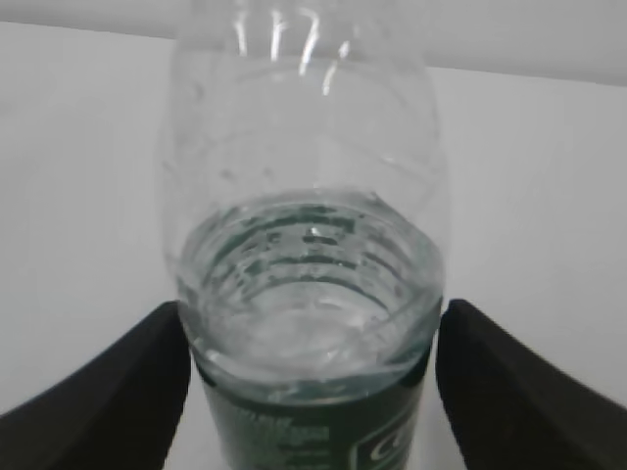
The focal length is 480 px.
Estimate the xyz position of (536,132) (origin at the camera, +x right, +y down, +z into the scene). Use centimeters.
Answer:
(14.7, -5.6, 32.2)

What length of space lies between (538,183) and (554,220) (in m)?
0.03

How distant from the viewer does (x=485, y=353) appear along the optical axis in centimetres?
9.2

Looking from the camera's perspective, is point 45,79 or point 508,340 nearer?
point 508,340

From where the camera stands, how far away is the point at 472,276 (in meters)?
0.23

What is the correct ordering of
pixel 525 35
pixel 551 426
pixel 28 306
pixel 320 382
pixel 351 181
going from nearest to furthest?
pixel 551 426, pixel 320 382, pixel 28 306, pixel 351 181, pixel 525 35

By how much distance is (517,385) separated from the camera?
0.262ft

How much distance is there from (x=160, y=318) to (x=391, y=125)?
263mm

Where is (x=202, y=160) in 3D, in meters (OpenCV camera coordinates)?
(-0.074, -0.037, 0.313)

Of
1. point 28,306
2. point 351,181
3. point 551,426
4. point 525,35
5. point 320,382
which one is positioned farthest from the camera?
point 525,35

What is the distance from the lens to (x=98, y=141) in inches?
13.16

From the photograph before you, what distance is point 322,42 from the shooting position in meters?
0.44

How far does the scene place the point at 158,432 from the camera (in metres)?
0.10

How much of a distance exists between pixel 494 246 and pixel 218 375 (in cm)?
18.1

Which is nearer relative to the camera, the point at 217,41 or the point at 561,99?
the point at 561,99

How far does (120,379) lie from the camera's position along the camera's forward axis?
81 mm

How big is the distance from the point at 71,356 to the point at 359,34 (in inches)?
13.46

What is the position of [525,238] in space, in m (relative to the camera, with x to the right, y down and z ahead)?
(0.107, 0.011, 0.245)

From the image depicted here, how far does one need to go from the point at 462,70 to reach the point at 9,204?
1.120 ft

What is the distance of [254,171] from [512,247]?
0.509ft

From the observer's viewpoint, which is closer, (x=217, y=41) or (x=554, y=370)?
(x=554, y=370)

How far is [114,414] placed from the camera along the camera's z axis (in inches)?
3.01

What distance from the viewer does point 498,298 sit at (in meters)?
0.22
